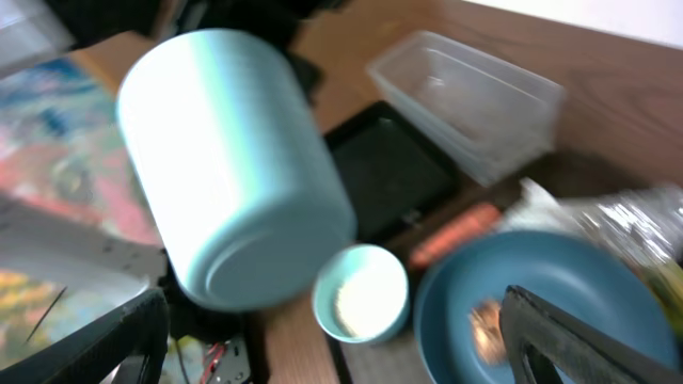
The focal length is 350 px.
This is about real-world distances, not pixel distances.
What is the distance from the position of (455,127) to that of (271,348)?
44.4 centimetres

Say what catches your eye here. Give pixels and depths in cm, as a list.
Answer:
- carrot [453, 235]: 43.1 cm

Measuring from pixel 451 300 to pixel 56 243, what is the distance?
41.1 cm

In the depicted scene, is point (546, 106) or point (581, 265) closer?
point (581, 265)

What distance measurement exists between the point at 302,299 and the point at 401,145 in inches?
12.04

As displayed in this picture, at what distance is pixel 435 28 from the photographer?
821 mm

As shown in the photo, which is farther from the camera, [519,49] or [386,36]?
[386,36]

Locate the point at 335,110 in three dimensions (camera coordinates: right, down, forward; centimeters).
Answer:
(-0.6, -18.1, 78.8)

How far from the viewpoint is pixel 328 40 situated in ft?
2.907

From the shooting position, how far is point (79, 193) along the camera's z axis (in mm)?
879

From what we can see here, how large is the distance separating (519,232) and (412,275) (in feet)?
0.457

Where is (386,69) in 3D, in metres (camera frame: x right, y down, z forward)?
(0.091, -0.224, 0.644)

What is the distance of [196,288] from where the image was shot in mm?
108

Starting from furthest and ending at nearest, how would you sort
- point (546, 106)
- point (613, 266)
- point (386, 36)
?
1. point (386, 36)
2. point (546, 106)
3. point (613, 266)

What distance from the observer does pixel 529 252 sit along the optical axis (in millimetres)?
373

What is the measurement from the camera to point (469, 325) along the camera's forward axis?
0.377 metres

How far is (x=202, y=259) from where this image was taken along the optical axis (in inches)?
4.00

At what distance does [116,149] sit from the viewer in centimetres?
87.3
